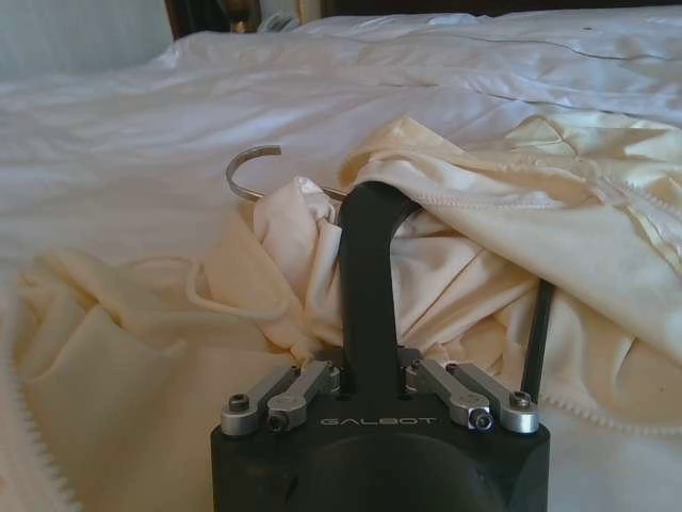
between pixel [165, 333] and pixel [221, 191] which is further from camera
Answer: pixel [221, 191]
Is pixel [237, 198] less than 300 millimetres away from where the picture was taken?
Answer: No.
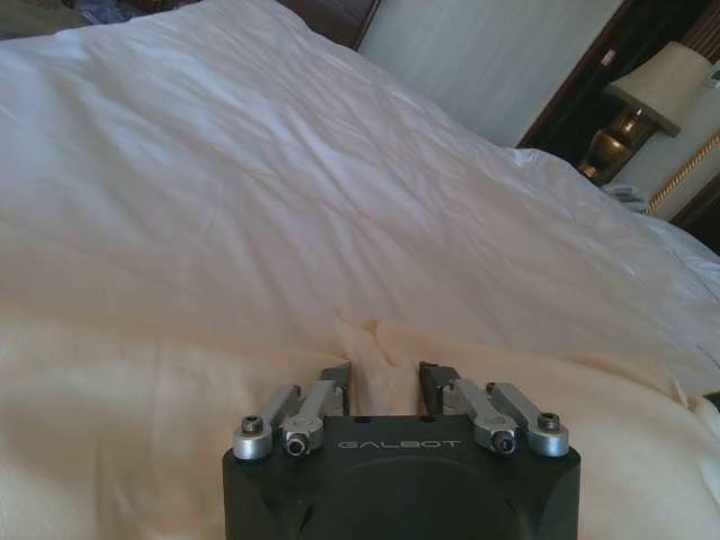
between pixel [424, 143] and pixel [290, 244] which is further from camera
Answer: pixel [424, 143]
Is pixel [332, 173] less than 660 millimetres away from where the picture was taken?
Answer: Yes.
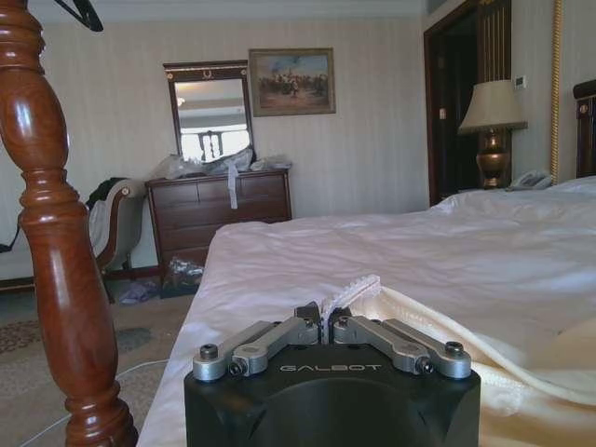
between pixel [158, 223] and pixel [262, 128] which is further from camera
Answer: pixel [262, 128]
Is pixel [395, 125] less than 2000 millimetres away from where the picture was taken?
Answer: No.
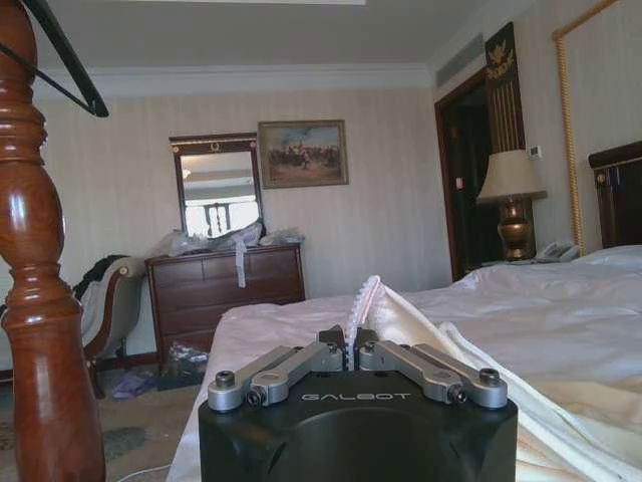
between pixel [24, 223] and pixel [271, 112] which is further from camera
Answer: pixel [271, 112]
Is pixel [622, 195] less than 1000 millimetres away from where the picture was taken?
Answer: No.
